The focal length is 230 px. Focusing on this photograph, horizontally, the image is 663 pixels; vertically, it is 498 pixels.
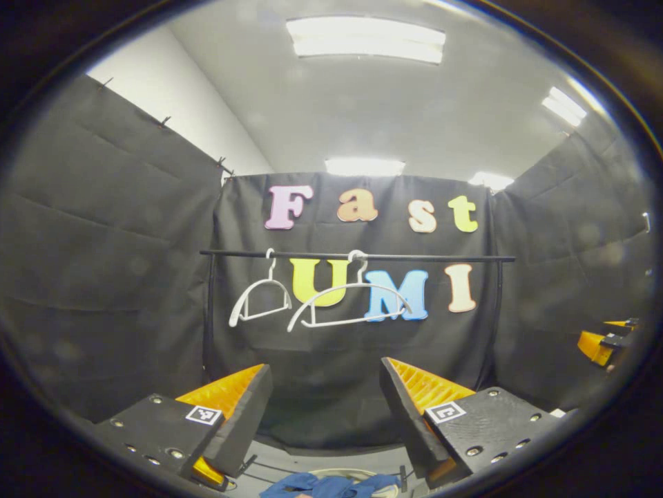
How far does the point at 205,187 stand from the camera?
4.250ft

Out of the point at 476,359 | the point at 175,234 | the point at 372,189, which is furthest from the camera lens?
the point at 372,189

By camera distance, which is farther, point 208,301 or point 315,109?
point 315,109

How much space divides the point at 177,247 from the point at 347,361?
1.13m

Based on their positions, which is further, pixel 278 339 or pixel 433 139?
pixel 433 139

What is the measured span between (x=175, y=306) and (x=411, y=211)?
4.664ft

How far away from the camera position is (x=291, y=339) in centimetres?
100.0

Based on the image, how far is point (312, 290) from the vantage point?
1169 millimetres

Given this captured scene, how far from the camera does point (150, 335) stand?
68.2 cm

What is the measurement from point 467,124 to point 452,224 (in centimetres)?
195.5

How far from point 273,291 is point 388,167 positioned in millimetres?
2696

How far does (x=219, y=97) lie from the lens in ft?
5.43

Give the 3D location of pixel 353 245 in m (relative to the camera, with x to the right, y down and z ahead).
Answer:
(0.125, -0.020, 1.218)

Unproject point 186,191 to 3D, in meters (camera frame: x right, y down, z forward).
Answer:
(-0.897, -0.409, 1.111)

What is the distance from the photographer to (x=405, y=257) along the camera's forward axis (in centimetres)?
54.6

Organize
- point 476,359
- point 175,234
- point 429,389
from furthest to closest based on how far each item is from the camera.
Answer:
1. point 175,234
2. point 476,359
3. point 429,389

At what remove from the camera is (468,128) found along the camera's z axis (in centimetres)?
191.8

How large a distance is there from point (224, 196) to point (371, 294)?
4.021ft

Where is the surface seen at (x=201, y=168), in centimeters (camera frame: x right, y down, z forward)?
(-91.3, -65.4, 126.6)

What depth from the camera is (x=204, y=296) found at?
3.664 feet

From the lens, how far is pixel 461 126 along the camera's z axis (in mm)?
1926

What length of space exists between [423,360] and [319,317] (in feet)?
1.99
